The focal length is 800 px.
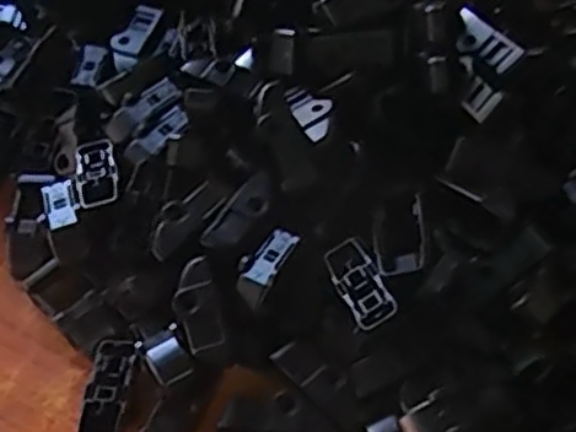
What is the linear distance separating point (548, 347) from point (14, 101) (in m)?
0.289

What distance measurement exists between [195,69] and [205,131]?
0.163 feet

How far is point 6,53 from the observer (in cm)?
43.6

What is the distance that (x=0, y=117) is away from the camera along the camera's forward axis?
417 mm

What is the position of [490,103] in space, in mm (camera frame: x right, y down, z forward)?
(91, -51, 361)

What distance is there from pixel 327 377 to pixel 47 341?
13.0 cm

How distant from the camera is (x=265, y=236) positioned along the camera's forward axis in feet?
1.165

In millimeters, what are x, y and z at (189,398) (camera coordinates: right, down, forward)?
(-40, 75, 330)

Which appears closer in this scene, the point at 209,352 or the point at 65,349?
the point at 209,352

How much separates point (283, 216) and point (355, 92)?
0.232ft

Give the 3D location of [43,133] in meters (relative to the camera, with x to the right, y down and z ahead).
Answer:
(-0.125, -0.042, 0.413)

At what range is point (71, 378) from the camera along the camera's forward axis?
35.8 centimetres

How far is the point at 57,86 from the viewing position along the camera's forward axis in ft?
1.407

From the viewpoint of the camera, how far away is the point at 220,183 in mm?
368

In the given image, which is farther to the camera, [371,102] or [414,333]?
[371,102]

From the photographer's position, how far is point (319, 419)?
12.69 inches

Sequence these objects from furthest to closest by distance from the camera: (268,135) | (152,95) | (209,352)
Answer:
(152,95) → (268,135) → (209,352)

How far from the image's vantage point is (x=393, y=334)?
0.343 metres

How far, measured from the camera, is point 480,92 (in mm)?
366

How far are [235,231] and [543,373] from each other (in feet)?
0.474

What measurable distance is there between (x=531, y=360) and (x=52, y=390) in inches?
8.21

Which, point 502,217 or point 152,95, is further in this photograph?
point 152,95

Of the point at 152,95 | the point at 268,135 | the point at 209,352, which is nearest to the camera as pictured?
the point at 209,352
